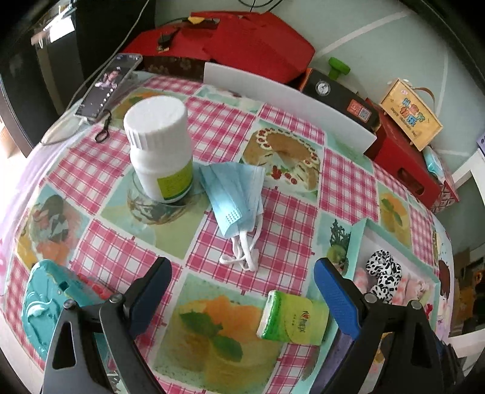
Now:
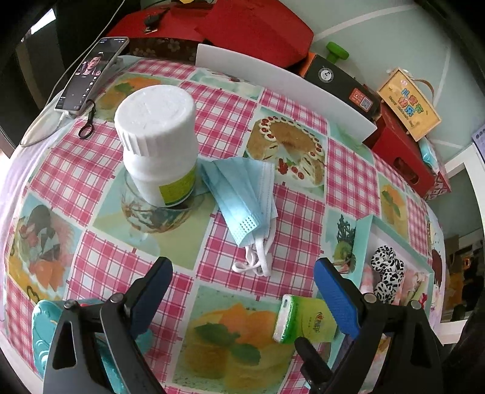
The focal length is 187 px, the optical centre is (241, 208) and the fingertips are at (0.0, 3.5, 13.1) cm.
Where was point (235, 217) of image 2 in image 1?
[222, 210]
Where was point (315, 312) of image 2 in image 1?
[300, 310]
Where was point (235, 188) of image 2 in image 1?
[224, 186]
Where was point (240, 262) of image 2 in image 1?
[228, 255]
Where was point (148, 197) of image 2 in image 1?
[149, 190]
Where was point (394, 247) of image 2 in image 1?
[392, 252]
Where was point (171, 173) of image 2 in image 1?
[167, 167]
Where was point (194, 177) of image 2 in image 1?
[191, 177]
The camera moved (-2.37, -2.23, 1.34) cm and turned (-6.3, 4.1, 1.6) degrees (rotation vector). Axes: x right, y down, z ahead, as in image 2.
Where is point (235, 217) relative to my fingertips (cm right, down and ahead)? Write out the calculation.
Match in image 1: (222, 210)
Lens distortion: small
With the camera's turn undone = (222, 210) rotated by (6.3, -4.1, -1.6) degrees = (208, 190)
Parallax in x = 208 - 235 = -27 px
Pixels from centre = 208 - 241 = -33 px
Depth = (focal length × move right - pixels from centre × move ahead) / parallax = (187 × (-2.37) - (-33) × 1.34) / (-27) = (-443.19 - (-44.22)) / (-27) = -398.97 / (-27) = 14.8 cm
Right of the camera = (x - centre x) × depth / focal length = (235 - 241) × 14.8 / 187 = -0.5 cm
Down from the camera = (y - centre y) × depth / focal length = (217 - 208) × 14.8 / 187 = 0.7 cm
From the fingertips = (right, down, depth) - fingertips = (-0.5, 0.7, 14.8) - (0.0, 3.5, 13.1) = (-0.5, -2.8, 1.7) cm
If I closed now, would that point be between the fingertips? no
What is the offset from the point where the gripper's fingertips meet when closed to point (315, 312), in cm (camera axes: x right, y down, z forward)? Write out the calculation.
Match in image 1: (300, 310)
Lens distortion: too large to triangulate
Estimated depth ≈ 14.4 cm
Right of the camera ≈ 6.8 cm
Down from the camera ≈ 9.6 cm
From the fingertips = (right, down, depth) - fingertips = (6.8, 9.6, 14.4) - (0.0, 3.5, 13.1) = (6.8, 6.1, 1.3) cm
If I closed now, would that point be between the fingertips? no
